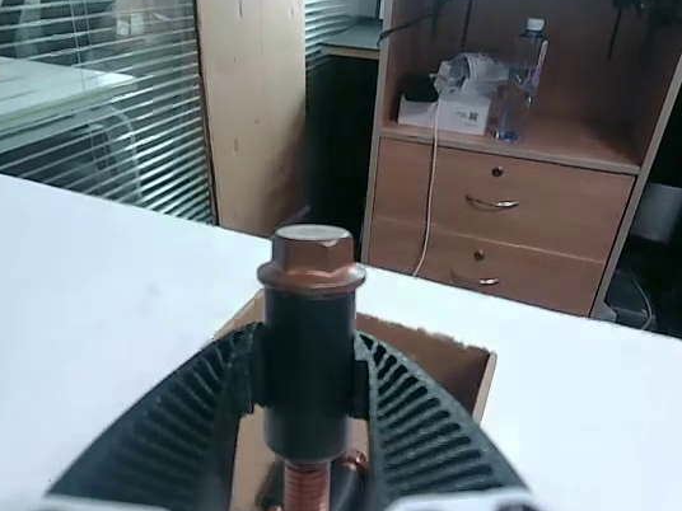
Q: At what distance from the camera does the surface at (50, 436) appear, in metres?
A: 0.324 metres.
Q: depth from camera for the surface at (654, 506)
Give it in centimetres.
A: 32.7 centimetres.
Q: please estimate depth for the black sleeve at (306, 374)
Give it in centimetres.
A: 12.6 centimetres.
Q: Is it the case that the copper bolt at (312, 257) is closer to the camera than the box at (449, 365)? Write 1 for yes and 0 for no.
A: 1
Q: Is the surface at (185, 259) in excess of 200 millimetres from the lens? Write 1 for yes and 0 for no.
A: 1
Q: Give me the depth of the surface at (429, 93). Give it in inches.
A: 61.7 inches.
